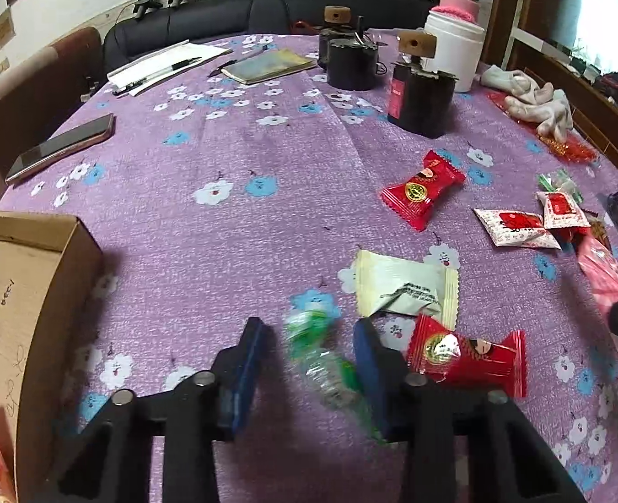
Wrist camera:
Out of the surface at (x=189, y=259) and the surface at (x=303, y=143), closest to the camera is the surface at (x=189, y=259).
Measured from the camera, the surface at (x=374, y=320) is 13.2 cm away.
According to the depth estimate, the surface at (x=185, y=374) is 11.3 cm from the camera.
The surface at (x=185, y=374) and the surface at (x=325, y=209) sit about 12.1 cm from each other.
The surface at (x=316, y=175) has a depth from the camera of 18.7 cm.
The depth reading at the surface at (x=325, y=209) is 17.0 cm.
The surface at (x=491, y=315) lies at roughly 13.0 cm from the camera.
